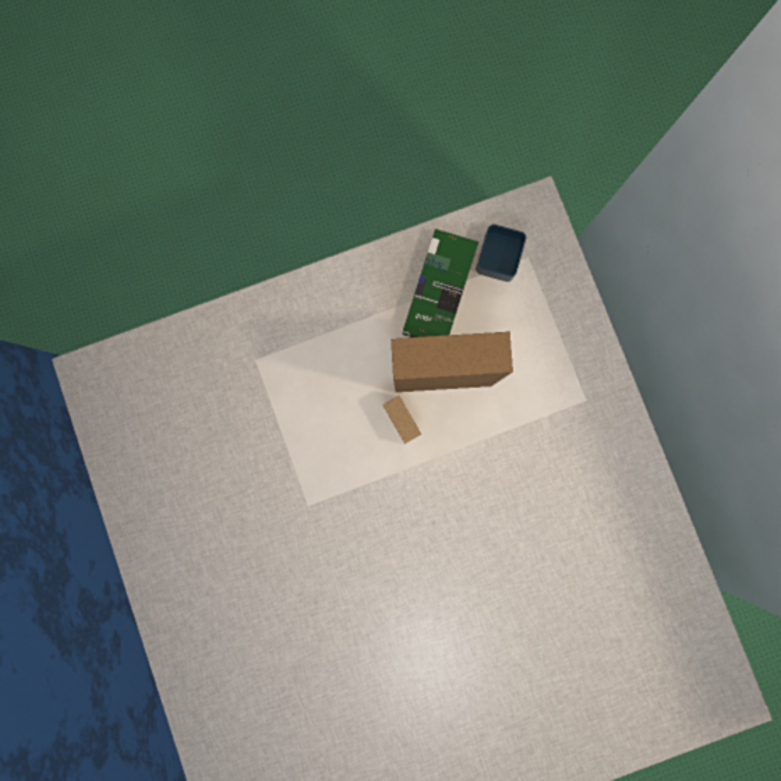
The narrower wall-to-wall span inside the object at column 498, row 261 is 5.9 centimeters.
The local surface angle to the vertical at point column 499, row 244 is 90°.
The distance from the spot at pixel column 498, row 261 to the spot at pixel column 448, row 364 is 30.1 centimeters.
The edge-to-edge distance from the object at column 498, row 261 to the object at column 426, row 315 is 0.7 centimeters.
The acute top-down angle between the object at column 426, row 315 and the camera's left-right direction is 72°.
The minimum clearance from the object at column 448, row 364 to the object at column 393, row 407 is 0.8 centimeters.
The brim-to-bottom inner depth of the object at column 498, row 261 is 2.9 centimeters.
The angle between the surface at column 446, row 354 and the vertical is 90°.
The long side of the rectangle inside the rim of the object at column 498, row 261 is 7.2 centimeters.
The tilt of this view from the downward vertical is 5°.
